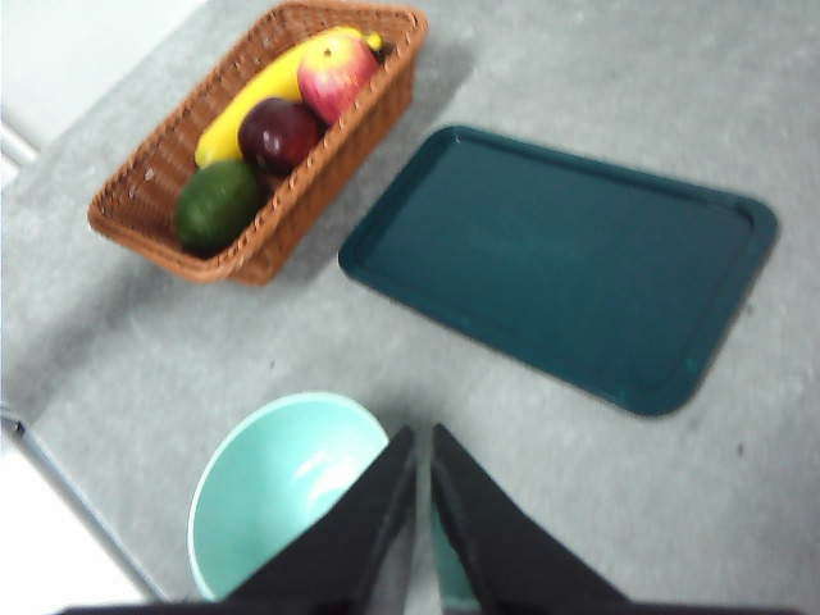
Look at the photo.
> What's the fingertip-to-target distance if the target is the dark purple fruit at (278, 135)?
39.6 cm
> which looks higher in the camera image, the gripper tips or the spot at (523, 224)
the spot at (523, 224)
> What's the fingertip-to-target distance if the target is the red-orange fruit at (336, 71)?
41.7 cm
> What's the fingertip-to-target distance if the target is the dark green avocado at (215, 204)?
37.5 cm
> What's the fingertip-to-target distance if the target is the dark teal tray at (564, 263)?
28.5 cm
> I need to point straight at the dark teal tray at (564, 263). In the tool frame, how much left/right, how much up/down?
9.6 cm right; 4.1 cm down
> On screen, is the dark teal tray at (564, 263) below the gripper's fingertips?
no
